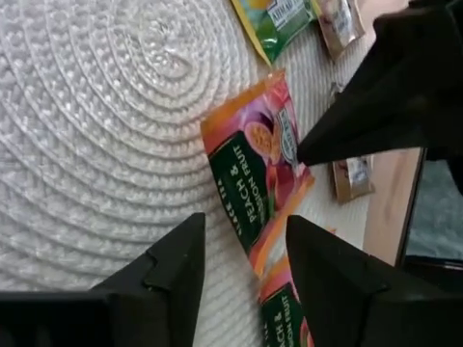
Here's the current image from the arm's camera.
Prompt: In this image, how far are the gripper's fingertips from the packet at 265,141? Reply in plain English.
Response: Around 4.8cm to the packet at 265,141.

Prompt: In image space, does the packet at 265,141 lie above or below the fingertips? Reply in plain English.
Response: In the shot, the packet at 265,141 is above the fingertips.

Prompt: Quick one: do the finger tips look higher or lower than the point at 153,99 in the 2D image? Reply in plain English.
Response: In the 2D image, the finger tips appear lower than the point at 153,99.

